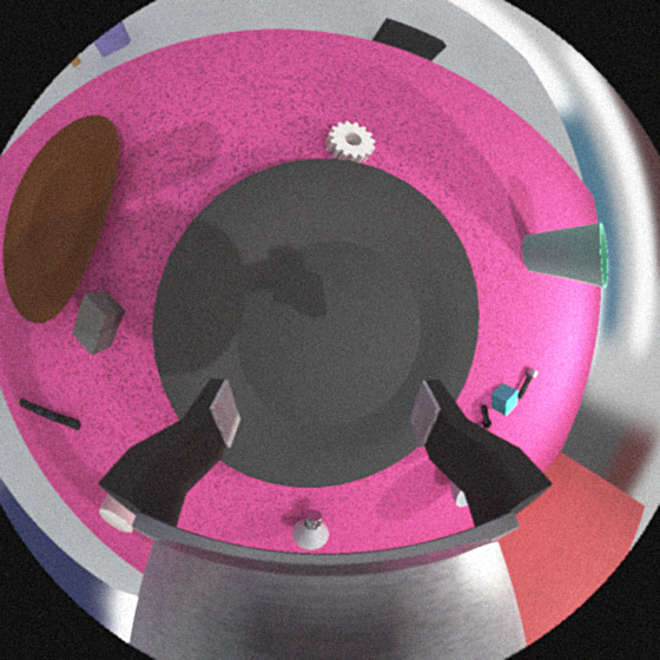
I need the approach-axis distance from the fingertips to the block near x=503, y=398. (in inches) 3.4 inches
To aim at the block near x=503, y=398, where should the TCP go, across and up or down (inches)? Right by 8.3 inches, down by 4.0 inches
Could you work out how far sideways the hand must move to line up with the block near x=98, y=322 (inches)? Left by 5.6 inches
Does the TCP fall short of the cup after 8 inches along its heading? No
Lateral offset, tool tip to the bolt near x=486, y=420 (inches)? Right by 7.7 inches
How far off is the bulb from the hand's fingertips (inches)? 7.3 inches
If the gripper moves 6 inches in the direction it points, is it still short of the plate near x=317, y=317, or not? No
